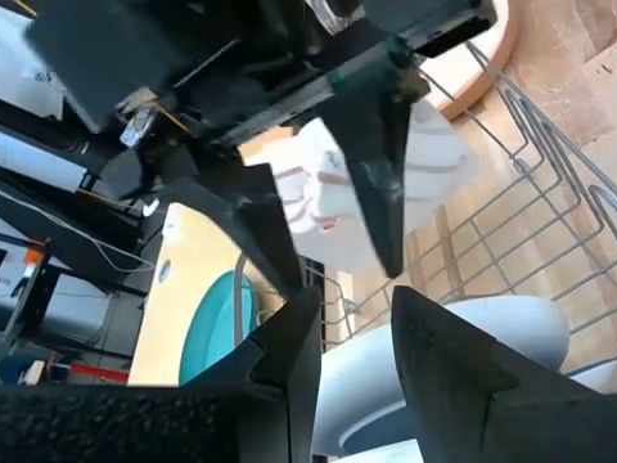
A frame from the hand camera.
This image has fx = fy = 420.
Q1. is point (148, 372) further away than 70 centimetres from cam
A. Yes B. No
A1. A.

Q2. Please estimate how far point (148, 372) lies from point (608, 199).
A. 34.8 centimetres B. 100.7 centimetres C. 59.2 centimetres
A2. B.

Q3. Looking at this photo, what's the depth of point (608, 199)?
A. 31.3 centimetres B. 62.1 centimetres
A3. A.

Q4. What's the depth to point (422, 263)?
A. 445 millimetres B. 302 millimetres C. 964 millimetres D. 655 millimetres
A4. A.

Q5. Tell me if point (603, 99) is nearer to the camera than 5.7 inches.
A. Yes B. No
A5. B.

